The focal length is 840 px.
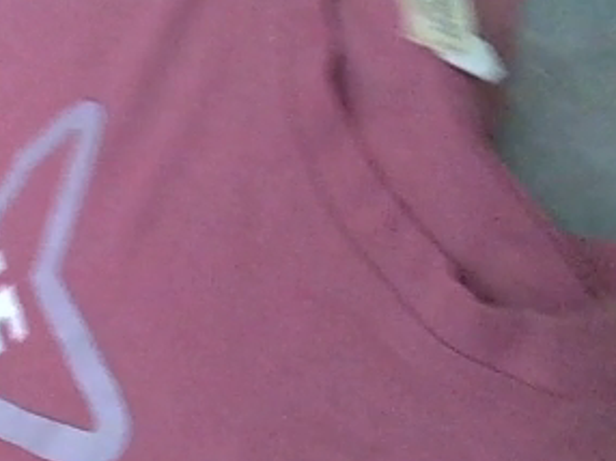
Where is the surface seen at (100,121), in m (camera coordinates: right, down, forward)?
(-0.075, -0.039, 0.298)

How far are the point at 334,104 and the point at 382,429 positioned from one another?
95 mm

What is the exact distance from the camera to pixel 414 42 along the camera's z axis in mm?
245

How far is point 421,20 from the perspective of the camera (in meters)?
0.237

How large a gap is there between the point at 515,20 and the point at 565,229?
0.061 meters

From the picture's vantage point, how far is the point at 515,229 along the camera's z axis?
0.213 meters

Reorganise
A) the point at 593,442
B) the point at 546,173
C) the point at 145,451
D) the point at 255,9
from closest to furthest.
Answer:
1. the point at 593,442
2. the point at 546,173
3. the point at 145,451
4. the point at 255,9

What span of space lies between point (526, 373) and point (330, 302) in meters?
0.054

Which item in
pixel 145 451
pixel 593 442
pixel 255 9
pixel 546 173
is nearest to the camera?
pixel 593 442

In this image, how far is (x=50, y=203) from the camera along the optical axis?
0.969ft

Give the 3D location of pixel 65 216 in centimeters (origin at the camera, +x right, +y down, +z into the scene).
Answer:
(-8.6, -0.5, 28.9)

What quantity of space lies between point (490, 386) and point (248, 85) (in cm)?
12.3

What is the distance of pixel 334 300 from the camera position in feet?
0.748

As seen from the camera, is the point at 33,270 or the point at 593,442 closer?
the point at 593,442

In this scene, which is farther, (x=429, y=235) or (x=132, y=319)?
(x=132, y=319)

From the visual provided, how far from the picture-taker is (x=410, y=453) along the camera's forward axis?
0.204m

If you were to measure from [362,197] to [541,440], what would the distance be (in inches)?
3.09

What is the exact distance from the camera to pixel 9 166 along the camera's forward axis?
0.314m

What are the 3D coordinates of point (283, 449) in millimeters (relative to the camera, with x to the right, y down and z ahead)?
(-7, 57, 220)

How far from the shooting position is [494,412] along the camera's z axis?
7.86 inches

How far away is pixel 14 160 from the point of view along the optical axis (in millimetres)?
314

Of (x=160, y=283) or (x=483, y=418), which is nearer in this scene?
(x=483, y=418)

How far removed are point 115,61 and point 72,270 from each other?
3.18 inches
